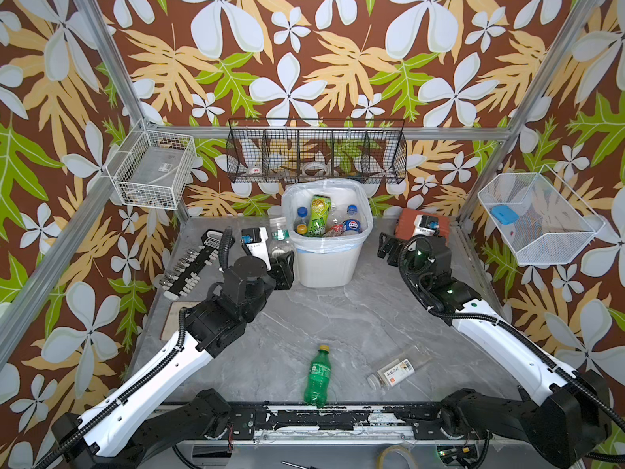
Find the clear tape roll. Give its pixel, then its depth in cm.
(312, 168), 99.8 cm
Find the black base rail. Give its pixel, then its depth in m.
(454, 420), 0.662 m
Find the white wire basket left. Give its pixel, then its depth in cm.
(151, 169), 86.3 cm
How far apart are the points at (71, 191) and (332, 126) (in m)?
0.726
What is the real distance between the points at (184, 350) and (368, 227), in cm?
54.5
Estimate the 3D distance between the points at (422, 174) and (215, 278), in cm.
86.1
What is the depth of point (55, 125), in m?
0.623
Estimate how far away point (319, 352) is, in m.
0.849
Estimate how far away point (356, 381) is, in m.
0.828
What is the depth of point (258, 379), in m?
0.831
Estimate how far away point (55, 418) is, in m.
0.619
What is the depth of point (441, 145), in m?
0.997
